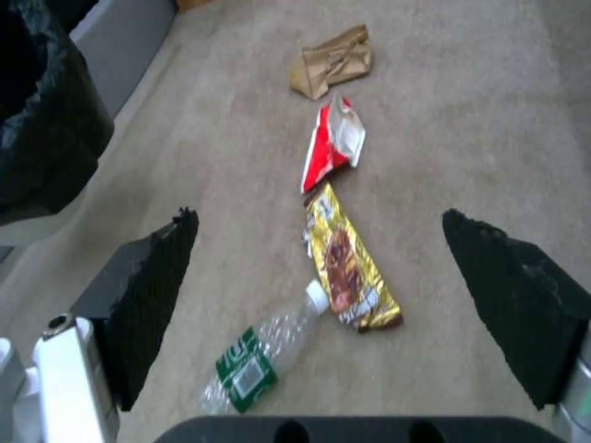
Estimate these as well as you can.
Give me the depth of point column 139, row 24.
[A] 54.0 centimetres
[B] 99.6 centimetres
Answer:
[B] 99.6 centimetres
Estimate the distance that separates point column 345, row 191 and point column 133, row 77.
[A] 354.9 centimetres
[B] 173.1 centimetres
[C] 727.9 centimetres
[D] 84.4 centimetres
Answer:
[D] 84.4 centimetres
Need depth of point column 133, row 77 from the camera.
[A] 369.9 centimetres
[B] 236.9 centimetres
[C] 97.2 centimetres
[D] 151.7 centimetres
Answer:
[C] 97.2 centimetres
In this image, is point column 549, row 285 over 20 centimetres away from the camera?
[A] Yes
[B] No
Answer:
[B] No
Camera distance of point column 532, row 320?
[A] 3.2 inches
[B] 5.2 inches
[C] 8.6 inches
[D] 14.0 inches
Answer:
[A] 3.2 inches
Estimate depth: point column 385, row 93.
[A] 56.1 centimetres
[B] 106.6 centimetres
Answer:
[A] 56.1 centimetres
